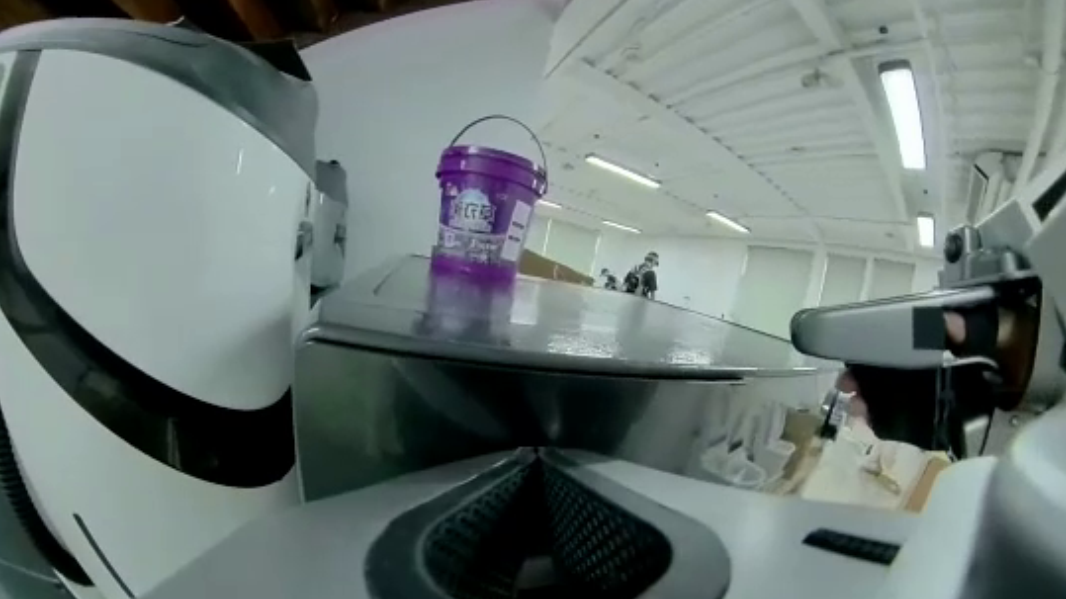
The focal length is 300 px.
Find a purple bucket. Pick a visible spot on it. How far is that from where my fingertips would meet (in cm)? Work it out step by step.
Where the fingertips would meet: pixel (552, 433), depth ≈ 11.0 cm
Purple bucket: pixel (489, 188), depth ≈ 37.8 cm
Ahead = object depth − fingertip depth = 37.8 − 11.0 = 26.8 cm
Right of the fingertips ≈ -6.3 cm
Down from the fingertips ≈ -19.6 cm
Straight-line distance = √(ahead² + right² + down²) = √(26.8² + (-6.3)² + (-19.6)²) = 33.8 cm
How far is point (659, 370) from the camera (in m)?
0.126
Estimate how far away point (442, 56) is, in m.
1.221
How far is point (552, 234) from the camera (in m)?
7.101
